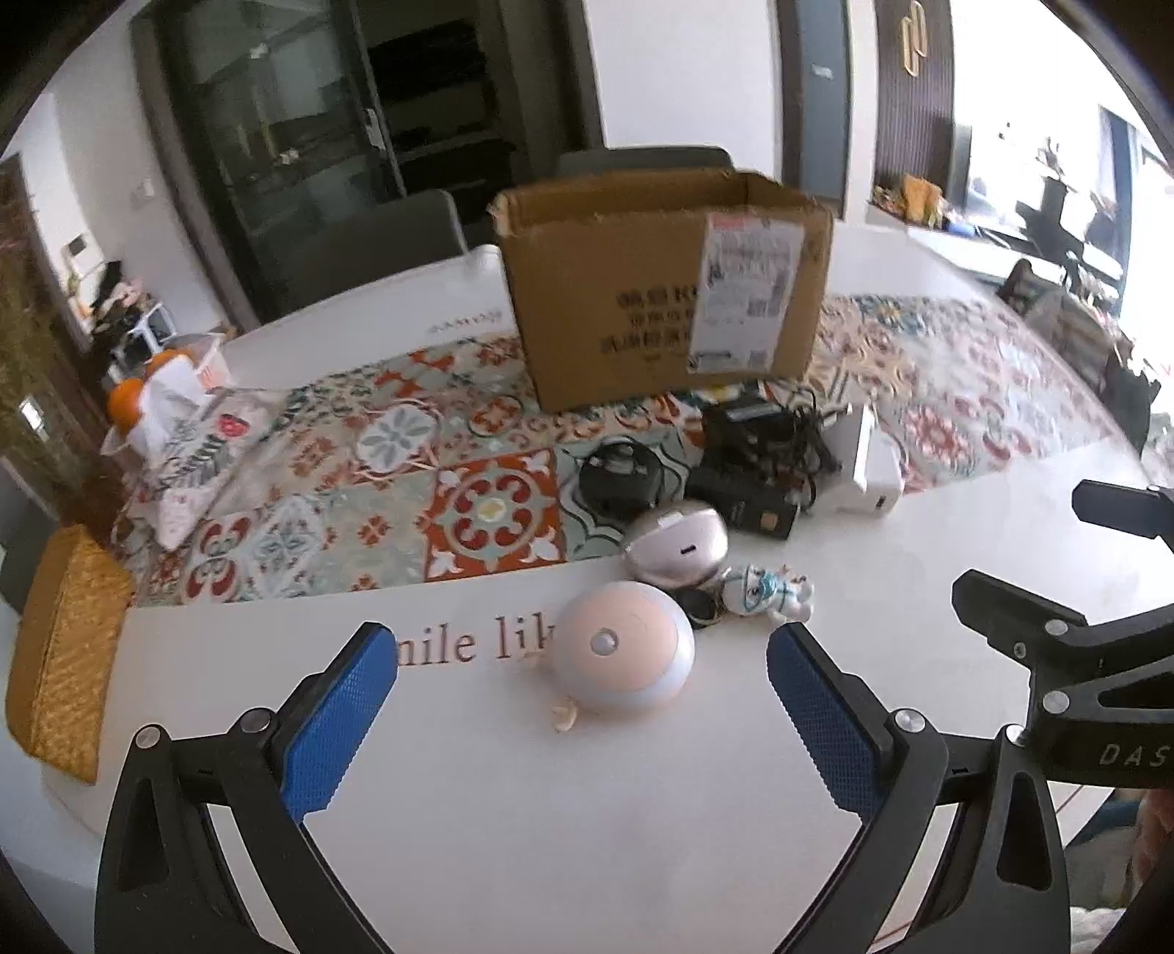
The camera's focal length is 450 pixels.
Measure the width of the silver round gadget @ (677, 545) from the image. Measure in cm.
6.1 centimeters
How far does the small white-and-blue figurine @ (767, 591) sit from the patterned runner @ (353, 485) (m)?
0.317 meters
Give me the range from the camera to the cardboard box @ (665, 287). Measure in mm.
274 millimeters
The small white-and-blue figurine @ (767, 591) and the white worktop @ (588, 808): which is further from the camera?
the small white-and-blue figurine
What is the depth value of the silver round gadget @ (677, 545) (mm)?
236 millimeters
